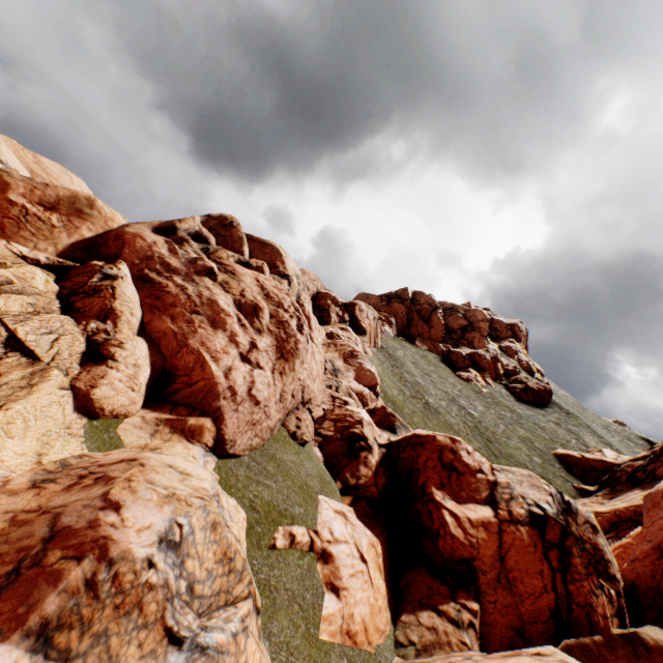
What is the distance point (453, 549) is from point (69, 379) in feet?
40.0

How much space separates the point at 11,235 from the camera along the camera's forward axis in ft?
31.1

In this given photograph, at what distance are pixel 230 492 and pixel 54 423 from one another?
14.0 feet

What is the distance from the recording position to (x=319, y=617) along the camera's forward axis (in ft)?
25.2

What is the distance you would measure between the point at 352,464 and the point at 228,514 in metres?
8.37

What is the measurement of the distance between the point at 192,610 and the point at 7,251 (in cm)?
1037

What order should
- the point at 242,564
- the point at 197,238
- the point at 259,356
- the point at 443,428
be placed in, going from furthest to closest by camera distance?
1. the point at 443,428
2. the point at 197,238
3. the point at 259,356
4. the point at 242,564

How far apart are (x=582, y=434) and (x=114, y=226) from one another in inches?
2408

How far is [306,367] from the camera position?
54.5 ft

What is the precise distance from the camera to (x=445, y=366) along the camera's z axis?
5866 centimetres

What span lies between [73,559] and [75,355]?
5906mm

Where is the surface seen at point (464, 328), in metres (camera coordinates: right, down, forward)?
(29.72, -0.58, 74.00)

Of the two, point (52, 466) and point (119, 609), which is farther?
point (52, 466)

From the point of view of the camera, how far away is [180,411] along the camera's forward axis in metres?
9.14

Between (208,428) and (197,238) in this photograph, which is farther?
(197,238)

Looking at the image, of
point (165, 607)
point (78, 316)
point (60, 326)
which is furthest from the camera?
point (78, 316)

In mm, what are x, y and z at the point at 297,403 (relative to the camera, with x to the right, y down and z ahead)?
(-1440, 3080, 14180)

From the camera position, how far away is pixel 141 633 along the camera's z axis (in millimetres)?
3512

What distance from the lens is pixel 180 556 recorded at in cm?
439

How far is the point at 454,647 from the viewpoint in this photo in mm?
8953

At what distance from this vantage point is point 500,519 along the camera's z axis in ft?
39.5

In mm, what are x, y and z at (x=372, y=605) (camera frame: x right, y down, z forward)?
(1094, 7323, 8859)

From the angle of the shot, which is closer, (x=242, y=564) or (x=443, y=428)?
(x=242, y=564)
